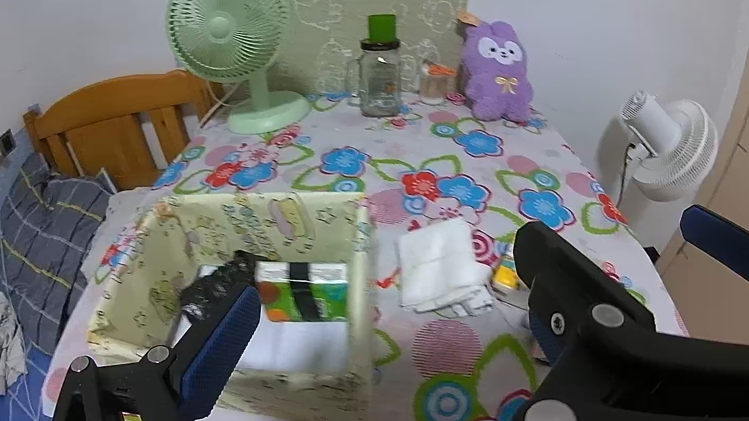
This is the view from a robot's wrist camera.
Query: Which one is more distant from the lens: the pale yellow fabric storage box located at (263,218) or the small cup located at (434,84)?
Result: The small cup is further away.
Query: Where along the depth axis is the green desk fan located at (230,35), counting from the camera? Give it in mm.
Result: Roughly 400mm from the viewpoint.
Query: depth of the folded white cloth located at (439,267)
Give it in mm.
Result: I'd estimate 276mm.
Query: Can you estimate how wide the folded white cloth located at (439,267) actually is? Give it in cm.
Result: Something like 7.9cm.
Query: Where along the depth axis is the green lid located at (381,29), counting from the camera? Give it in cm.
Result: Looks like 50.4cm.
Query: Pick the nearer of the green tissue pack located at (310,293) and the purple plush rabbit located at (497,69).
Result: It looks like the green tissue pack is nearer.
